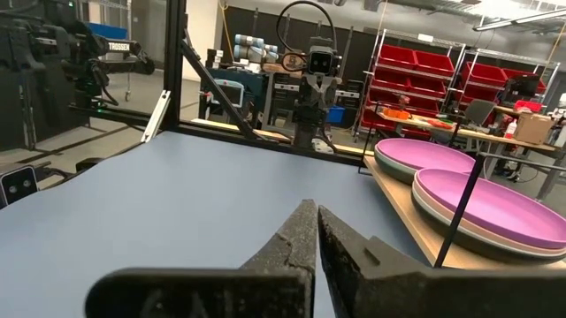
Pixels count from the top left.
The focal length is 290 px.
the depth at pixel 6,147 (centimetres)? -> 235.1
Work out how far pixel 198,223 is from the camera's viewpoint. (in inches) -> 15.6
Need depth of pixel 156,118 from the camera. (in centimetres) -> 68.9
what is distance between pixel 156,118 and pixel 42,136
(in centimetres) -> 271.0
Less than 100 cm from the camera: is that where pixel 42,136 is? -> No.
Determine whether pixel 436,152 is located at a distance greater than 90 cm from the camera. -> No.
